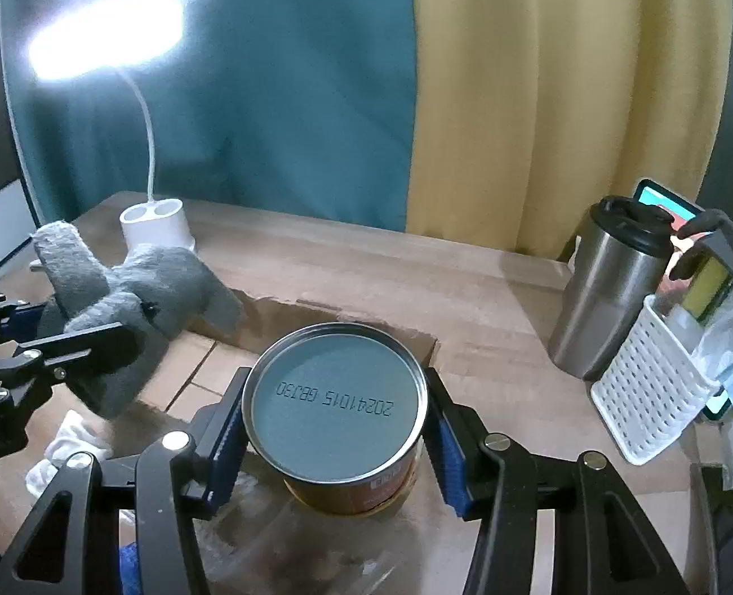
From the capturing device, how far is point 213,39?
1.088 feet

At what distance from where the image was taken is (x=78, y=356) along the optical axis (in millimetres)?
89

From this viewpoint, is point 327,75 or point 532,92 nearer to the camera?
point 532,92

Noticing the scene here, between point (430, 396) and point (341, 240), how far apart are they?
1.273ft

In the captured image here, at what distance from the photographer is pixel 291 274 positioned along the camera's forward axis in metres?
0.404

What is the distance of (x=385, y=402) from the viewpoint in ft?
0.301

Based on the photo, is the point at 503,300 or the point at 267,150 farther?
the point at 267,150

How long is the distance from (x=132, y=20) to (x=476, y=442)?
0.367m

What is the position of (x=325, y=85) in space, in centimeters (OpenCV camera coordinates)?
(-4.5, -25.9, 36.5)

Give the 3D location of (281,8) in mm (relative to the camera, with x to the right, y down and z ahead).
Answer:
(-93, -343, 297)

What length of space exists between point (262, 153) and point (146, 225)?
0.195 metres

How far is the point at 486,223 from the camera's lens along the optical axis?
45.0 cm

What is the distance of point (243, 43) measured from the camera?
33.5cm

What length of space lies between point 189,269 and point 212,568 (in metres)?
0.194

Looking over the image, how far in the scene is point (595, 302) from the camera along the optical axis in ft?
0.846

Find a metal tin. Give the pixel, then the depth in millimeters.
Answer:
(334, 410), 91 millimeters

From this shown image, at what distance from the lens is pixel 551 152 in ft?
1.180

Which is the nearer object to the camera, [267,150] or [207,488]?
[207,488]
